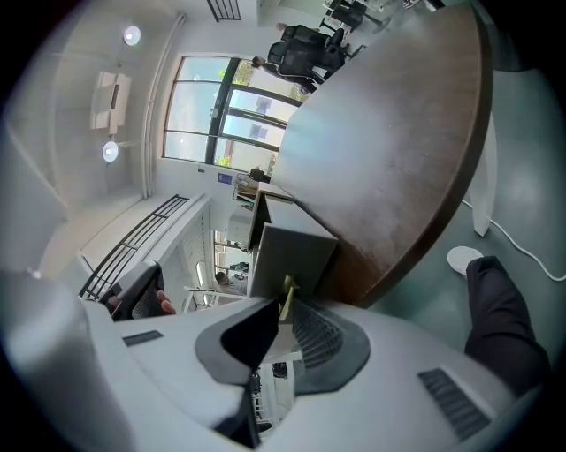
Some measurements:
1. distance from camera to point x=175, y=188? Use metres. Just the number.
3.74
2. Tell me the distance between point x=213, y=124 and point x=186, y=142. Use metres. Just the number.
1.09
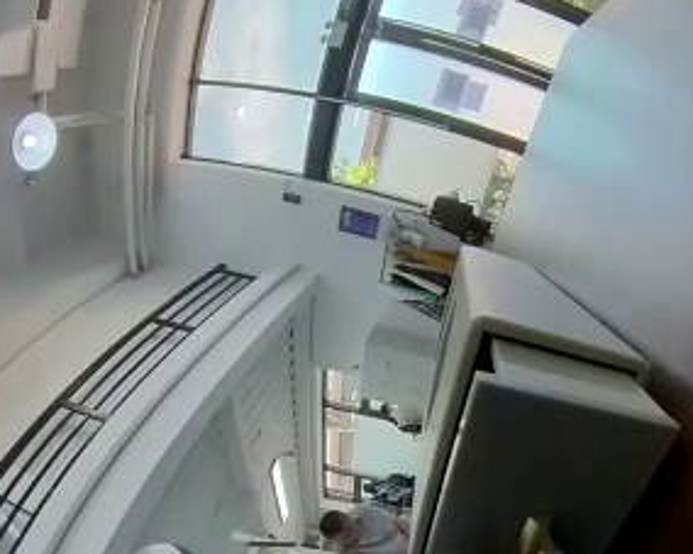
3. distance from camera to point x=311, y=372? Use metres. Just the number.
5.37
4. Tell me the distance between point x=311, y=372 and point x=464, y=96. Use metres. Just the number.
3.96
